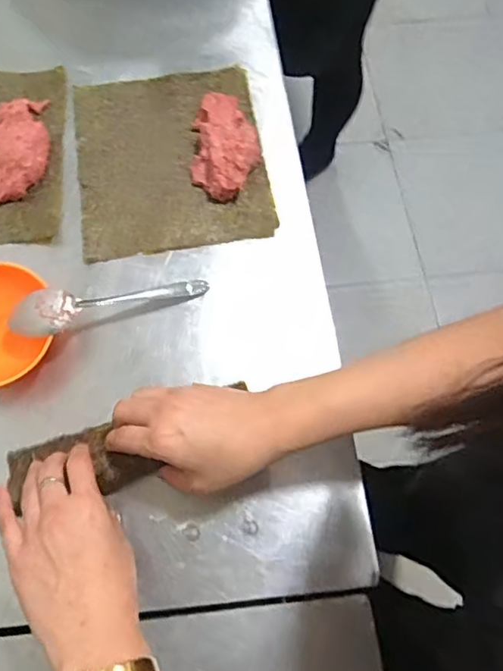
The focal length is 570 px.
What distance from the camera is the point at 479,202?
61.61 inches

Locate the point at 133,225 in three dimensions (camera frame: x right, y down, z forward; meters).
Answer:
(-0.114, -0.107, 0.535)

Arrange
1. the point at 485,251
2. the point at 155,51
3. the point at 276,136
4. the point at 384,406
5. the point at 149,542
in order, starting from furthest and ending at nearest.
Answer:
1. the point at 485,251
2. the point at 155,51
3. the point at 276,136
4. the point at 149,542
5. the point at 384,406

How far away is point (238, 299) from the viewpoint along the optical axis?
1.722ft

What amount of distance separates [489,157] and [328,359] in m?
1.343

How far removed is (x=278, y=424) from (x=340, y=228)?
1101 mm

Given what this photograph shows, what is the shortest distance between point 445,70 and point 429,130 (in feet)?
0.594

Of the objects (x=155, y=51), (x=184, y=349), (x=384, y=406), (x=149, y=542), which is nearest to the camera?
(x=384, y=406)

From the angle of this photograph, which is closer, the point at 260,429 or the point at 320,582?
the point at 260,429

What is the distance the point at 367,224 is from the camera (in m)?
1.463

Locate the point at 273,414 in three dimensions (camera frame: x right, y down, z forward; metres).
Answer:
(0.013, 0.051, 0.406)

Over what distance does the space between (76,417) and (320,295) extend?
0.237m

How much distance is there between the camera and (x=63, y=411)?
1.599ft

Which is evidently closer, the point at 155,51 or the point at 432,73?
the point at 155,51

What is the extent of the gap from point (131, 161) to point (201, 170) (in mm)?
74

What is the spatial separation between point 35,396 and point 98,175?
22.2 cm

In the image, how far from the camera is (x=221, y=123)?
54.4cm

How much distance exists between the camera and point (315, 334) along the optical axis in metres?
0.514

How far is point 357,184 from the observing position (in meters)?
1.495

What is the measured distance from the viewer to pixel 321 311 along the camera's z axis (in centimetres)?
52.1

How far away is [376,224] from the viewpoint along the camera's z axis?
1.473 metres

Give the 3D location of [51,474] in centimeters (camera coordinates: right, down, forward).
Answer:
(-14.4, 9.7, 41.6)

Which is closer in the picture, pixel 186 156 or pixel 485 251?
pixel 186 156
